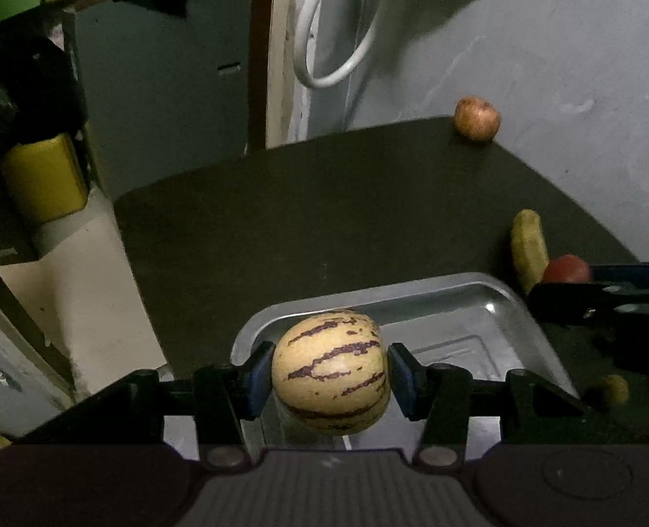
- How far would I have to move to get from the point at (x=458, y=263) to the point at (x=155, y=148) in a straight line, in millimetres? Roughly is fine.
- My estimate is 928 millimeters.
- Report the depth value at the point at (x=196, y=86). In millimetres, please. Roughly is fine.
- I'd estimate 867 millimeters.
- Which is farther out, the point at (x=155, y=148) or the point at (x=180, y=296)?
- That would be the point at (x=155, y=148).
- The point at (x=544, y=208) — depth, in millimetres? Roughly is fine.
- It's roughly 363 millimeters from the lens.
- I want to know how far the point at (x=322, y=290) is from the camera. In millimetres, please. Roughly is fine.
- The depth is 251 millimeters.
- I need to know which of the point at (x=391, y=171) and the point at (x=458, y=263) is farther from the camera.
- The point at (x=391, y=171), by depth.
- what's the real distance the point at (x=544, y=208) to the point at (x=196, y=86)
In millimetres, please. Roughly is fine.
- They're about 897 millimeters apart.
